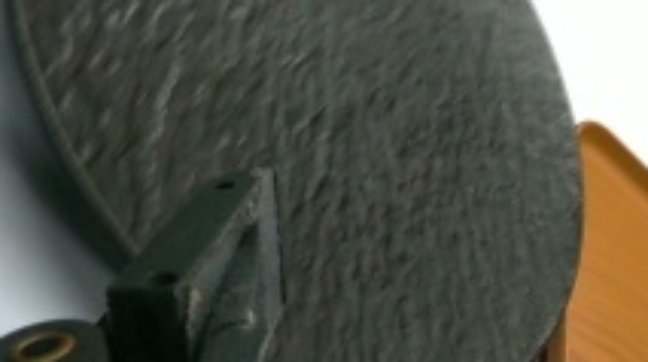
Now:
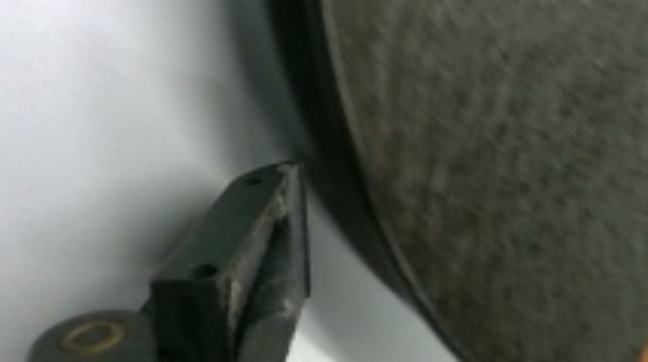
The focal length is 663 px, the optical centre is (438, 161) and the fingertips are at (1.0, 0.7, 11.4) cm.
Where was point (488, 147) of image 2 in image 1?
[310, 204]
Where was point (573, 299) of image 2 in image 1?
[446, 316]
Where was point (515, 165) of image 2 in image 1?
[350, 212]
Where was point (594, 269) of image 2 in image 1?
[471, 285]
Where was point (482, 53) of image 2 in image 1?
[285, 124]
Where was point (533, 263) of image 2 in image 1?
[388, 294]
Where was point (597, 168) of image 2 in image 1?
[456, 194]
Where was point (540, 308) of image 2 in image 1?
[400, 332]
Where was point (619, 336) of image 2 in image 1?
[512, 338]
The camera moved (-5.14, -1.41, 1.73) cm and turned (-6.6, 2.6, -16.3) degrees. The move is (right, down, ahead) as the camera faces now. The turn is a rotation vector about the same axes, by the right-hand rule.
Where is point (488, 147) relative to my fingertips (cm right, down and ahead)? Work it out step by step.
In image 1: (310, 204)
Lens distortion: small
With the camera's turn undone = (310, 204) rotated by (6.6, -2.6, 16.3) degrees = (282, 86)
Disparity in x = 282 − 488 = -206 px
Pixels from centre = 282 − 438 = -156 px
Depth = (focal length × move right − pixels from centre × move ahead) ÷ disparity = (663 × (-5.14) − (-156) × 1.73) ÷ (-206) = (-3407.82 − (-269.88)) ÷ (-206) = -3137.94 ÷ (-206) = 15.2 cm
Right of the camera = (x − centre x) × depth ÷ focal length = (488 − 438) × 15.2 ÷ 663 = 1.1 cm
Down from the camera = (y − centre y) × depth ÷ focal length = (147 − 161) × 15.2 ÷ 663 = -0.3 cm
From the fingertips = (right, down, depth) − fingertips = (1.1, -0.3, 15.2) − (1.0, 0.7, 11.4) = (0.1, -1.0, 3.8) cm
Between the fingers? no
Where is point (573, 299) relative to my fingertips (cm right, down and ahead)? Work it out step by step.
In image 1: (446, 316)
Lens distortion: small
With the camera's turn undone = (446, 316) rotated by (6.6, -2.6, 16.3) degrees = (384, 230)
Disparity in x = 384 − 573 = -189 px
Pixels from centre = 384 − 438 = -54 px
Depth = (focal length × move right − pixels from centre × move ahead) ÷ disparity = (663 × (-5.14) − (-54) × 1.73) ÷ (-189) = (-3407.82 − (-93.42)) ÷ (-189) = -3314.4 ÷ (-189) = 17.5 cm
Right of the camera = (x − centre x) × depth ÷ focal length = (573 − 438) × 17.5 ÷ 663 = 3.6 cm
Down from the camera = (y − centre y) × depth ÷ focal length = (299 − 161) × 17.5 ÷ 663 = 3.6 cm
From the fingertips = (right, down, depth) − fingertips = (3.6, 3.6, 17.5) − (1.0, 0.7, 11.4) = (2.6, 2.9, 6.1) cm
Between the fingers? no
